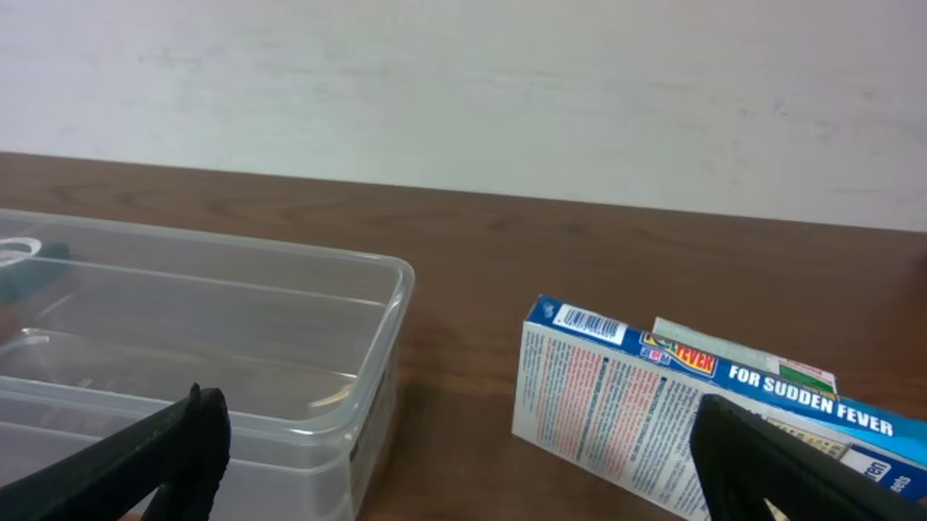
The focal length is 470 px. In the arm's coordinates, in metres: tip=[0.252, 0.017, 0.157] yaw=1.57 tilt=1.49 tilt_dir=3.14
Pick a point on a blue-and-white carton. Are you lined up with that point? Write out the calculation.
Blue-and-white carton: at (653, 405)
Spot straight below the gripper: below the picture
Error right in the picture ~ 0.093 m
Error up in the picture ~ 0.095 m
Picture right, in the arm's axes = (cos(yaw), sin(yaw)) = (cos(1.57), sin(1.57)) = (0.001, 1.000)
Picture up, in the arm's axes = (-sin(yaw), cos(yaw)) = (-1.000, 0.001)
Move = error right * picture right + error up * picture up = 0.093 * (0.001, 1.000) + 0.095 * (-1.000, 0.001) = (-0.095, 0.093) m
Goal = tip + move = (0.252, 0.017) + (-0.095, 0.093) = (0.157, 0.110) m
Length of the move = sqrt((-0.095)**2 + 0.093**2) = 0.133 m
Lined up (within 0.02 m)? 0.133 >= 0.02, so no
